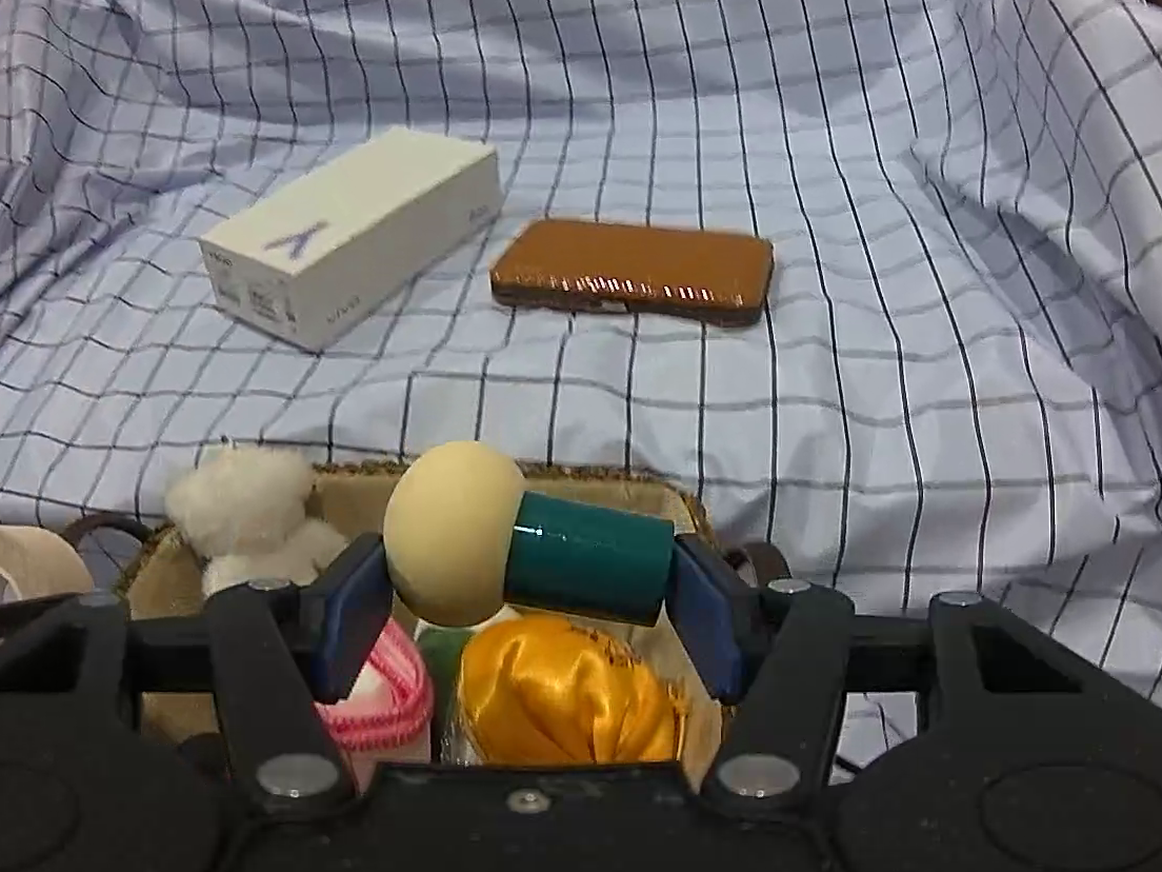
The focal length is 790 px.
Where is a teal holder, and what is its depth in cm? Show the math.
Location: (574, 556)
Opposite edges: (511, 545), (669, 577)
Apparent span = sqrt((669 - 511)^2 + (577 - 545)^2) = 161 px
Actual span ≈ 2.6 cm
Distance = focal length * actual span / apparent span = 790 * 2.6 / 161 = 12.8 cm
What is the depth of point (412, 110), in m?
0.639
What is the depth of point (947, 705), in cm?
6.3
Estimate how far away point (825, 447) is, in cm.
32.9
